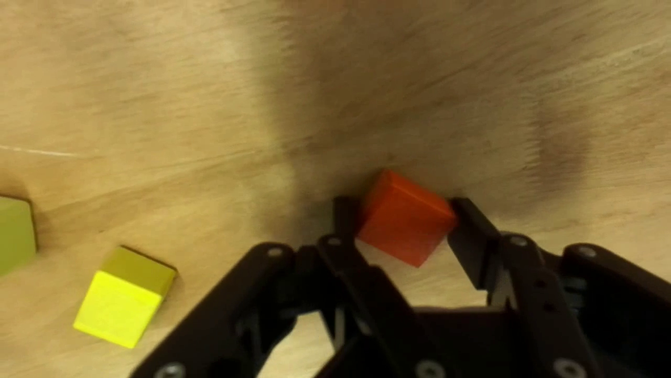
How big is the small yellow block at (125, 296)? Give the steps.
True size ≈ 4.0 cm
Opposite edges: (106, 339), (143, 256)
Size in the image = √((143 − 106)² + (339 − 256)²) = 91 px
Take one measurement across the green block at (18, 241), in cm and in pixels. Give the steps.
True size ≈ 2.9 cm
Opposite edges: (18, 199), (18, 266)
Size in the image = 266 − 199 = 67 px
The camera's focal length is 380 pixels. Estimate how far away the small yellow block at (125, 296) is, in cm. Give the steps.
Depth = focal length × true size ÷ size in the image = 380 × 4.0 ÷ 91 = 16.7 cm
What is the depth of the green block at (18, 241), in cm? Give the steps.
Depth = focal length × true size ÷ size in the image = 380 × 2.9 ÷ 67 = 16.4 cm
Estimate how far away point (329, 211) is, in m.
0.166
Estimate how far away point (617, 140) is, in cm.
15.3
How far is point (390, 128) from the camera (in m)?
0.149
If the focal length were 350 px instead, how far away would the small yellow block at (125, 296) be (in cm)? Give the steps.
Depth = focal length × true size ÷ size in the image = 350 × 4.0 ÷ 91 = 15.4 cm
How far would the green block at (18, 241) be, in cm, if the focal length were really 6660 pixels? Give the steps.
Depth = focal length × true size ÷ size in the image = 6660 × 2.9 ÷ 67 = 288.3 cm
